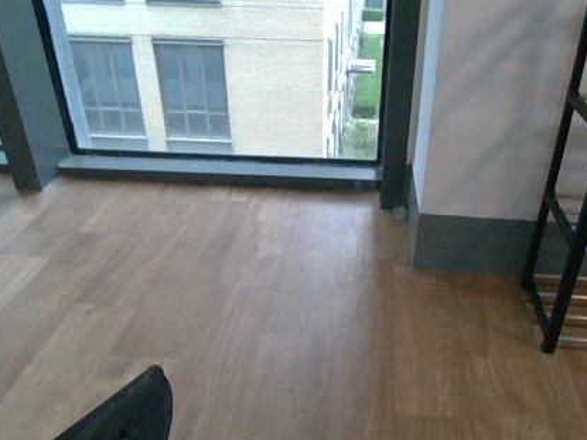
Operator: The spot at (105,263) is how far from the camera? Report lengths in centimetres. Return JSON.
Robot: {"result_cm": 111.2}
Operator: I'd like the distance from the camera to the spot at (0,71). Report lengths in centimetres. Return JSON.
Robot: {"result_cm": 134.6}
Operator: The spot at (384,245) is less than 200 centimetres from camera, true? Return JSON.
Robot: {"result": true}
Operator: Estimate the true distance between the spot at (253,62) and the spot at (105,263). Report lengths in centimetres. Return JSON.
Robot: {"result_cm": 63.6}
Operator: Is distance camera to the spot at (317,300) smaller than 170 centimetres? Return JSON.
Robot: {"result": true}
